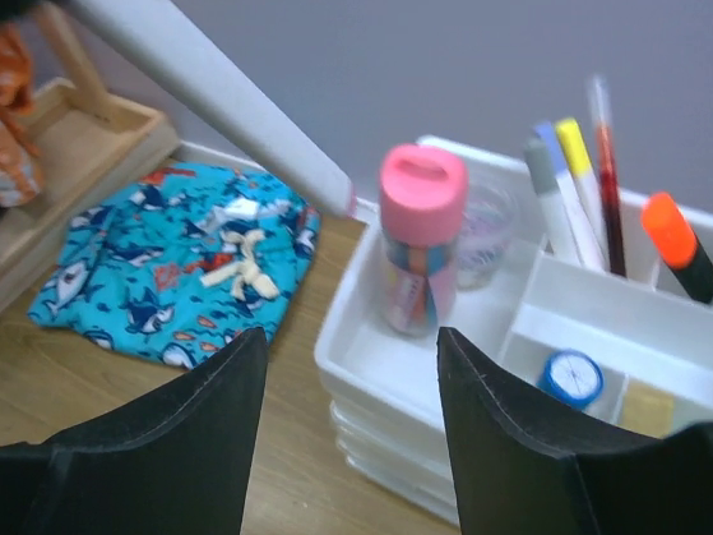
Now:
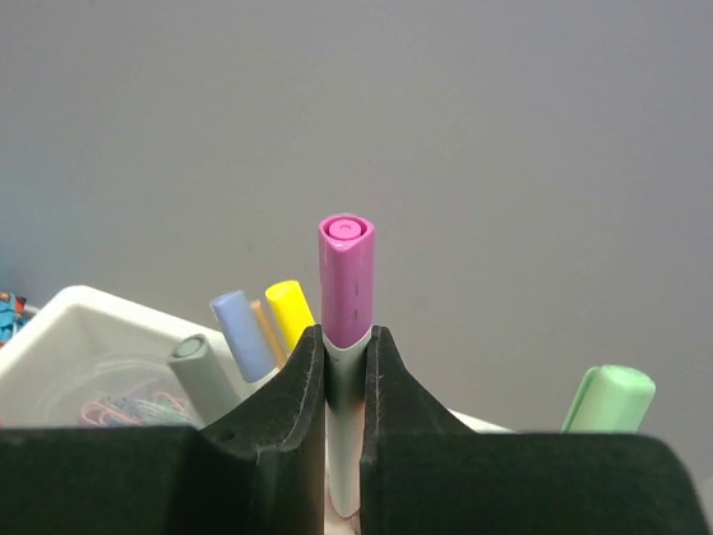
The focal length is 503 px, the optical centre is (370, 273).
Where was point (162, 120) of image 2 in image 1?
[438, 26]
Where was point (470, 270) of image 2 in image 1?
[689, 126]
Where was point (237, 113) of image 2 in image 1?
[499, 13]
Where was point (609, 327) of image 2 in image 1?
out of view
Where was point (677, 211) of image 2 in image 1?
out of view
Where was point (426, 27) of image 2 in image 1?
out of view
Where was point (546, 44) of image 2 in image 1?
out of view
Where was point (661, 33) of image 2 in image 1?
out of view
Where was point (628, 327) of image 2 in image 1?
out of view
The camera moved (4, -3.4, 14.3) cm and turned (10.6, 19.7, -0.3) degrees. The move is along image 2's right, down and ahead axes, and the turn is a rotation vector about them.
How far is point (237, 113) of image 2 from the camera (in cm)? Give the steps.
In image 1: (499, 13)
Lens distortion: small
Corrected for the turn = (499, 13) rotated by (-10.6, -19.7, 0.3) degrees = (321, 128)
Shift in x = 321 - 237 = 84 px
Pixels from centre = 321 - 370 = -49 px
Depth = (focal length · move right - pixels from centre · move ahead) / shift = (503 · 4 - (-49) · 14.3) / 84 = (2012 - (-700.7)) / 84 = 2712.7 / 84 = 32.3 cm
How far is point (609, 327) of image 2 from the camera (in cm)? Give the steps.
In image 1: out of view, so can't triangulate
Depth ≈ 35.1 cm
